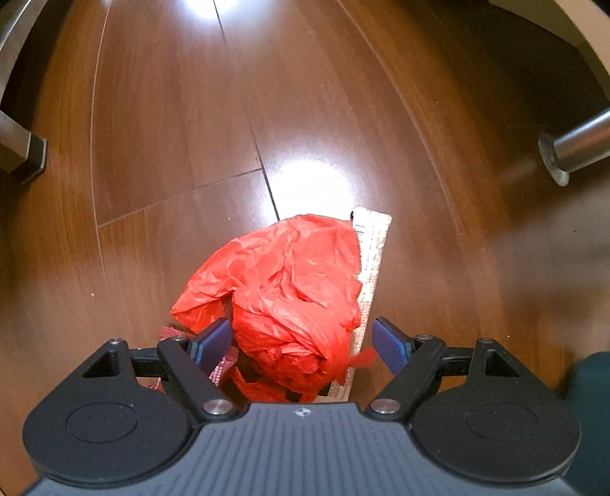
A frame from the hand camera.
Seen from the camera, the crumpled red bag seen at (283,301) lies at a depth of 0.16 m.
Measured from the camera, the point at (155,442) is 0.04 m away.
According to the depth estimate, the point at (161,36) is 0.20 m from the camera.
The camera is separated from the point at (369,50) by 0.23 m.
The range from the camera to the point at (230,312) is 0.18 m.
